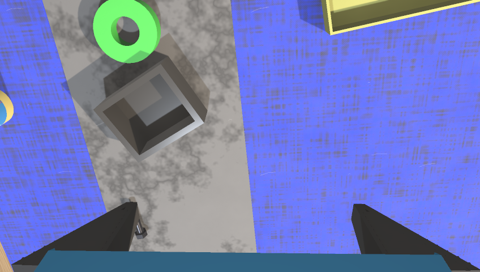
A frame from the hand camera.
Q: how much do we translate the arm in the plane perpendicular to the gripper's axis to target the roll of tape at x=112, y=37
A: 6.0 in left and 0.7 in up to line up with the roll of tape at x=112, y=37.
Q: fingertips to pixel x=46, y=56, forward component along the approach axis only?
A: About 11.9 in, forward only.
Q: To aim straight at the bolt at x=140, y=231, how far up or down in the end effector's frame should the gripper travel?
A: Offset is 10.2 in down.
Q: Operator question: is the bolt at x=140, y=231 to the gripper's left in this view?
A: yes
